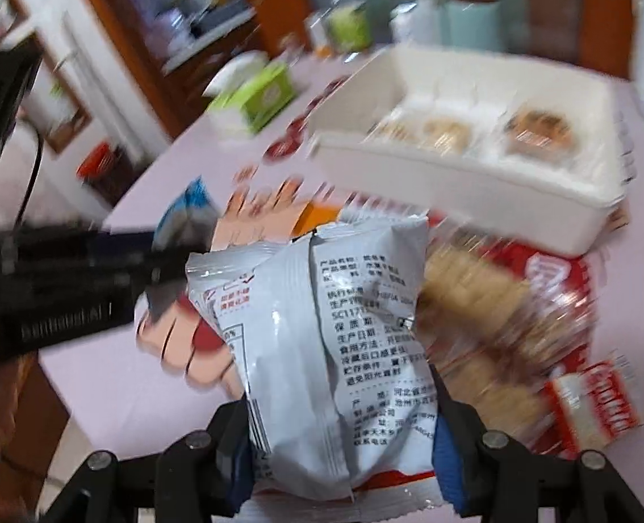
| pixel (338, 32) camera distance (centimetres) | 60.2 |
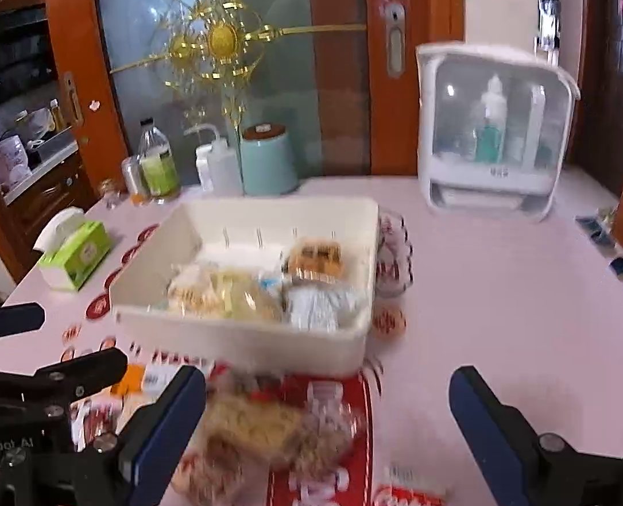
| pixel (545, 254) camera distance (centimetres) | 49.0 |
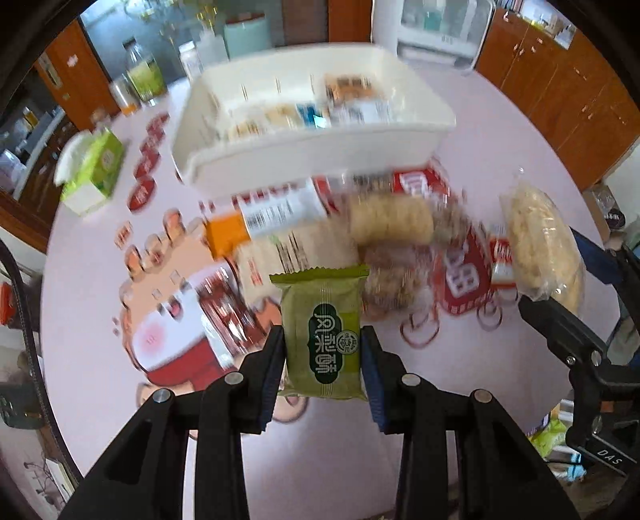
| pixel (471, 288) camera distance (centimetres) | 23.6 |
